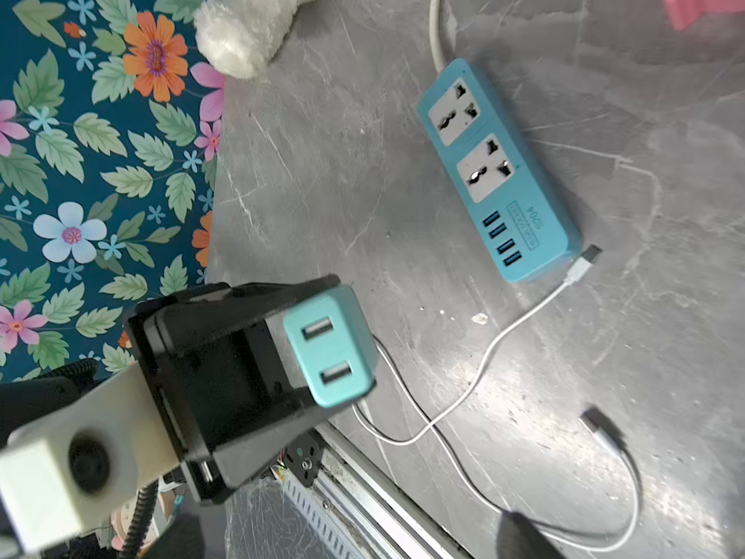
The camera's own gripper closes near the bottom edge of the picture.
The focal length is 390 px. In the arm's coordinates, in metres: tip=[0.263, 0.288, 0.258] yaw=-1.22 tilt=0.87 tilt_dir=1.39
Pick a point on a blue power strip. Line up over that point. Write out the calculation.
Blue power strip: pixel (498, 172)
Where the gripper would land: (602, 376)
Error right in the picture ≈ -0.060 m
Error up in the picture ≈ 0.132 m
Picture right, in the arm's axes = (cos(yaw), sin(yaw)) = (cos(-1.22), sin(-1.22)) = (0.344, -0.939)
Picture up, in the arm's axes = (-sin(yaw), cos(yaw)) = (0.939, 0.344)
Move = error right × picture right + error up × picture up = -0.060 × (0.344, -0.939) + 0.132 × (0.939, 0.344) = (0.103, 0.102) m
New position = tip + move = (0.263, 0.288) + (0.103, 0.102) = (0.366, 0.390) m
Length of the move = √(0.103² + 0.102²) = 0.145 m
Lined up to begin with (within 0.02 m)? 0.145 ≥ 0.02, so no
